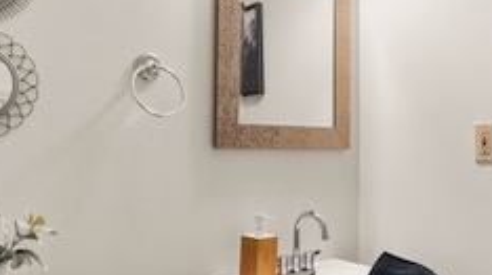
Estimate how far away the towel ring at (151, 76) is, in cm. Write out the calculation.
Opposite edges: (155, 54), (155, 117)
Real span ≈ 16.6 cm
Span in pixels = 117 - 54 = 63 px
Focal length ≈ 580 px
Distance = focal length × real span / span in pixels = 580 × 16.6 / 63 = 152.8 cm
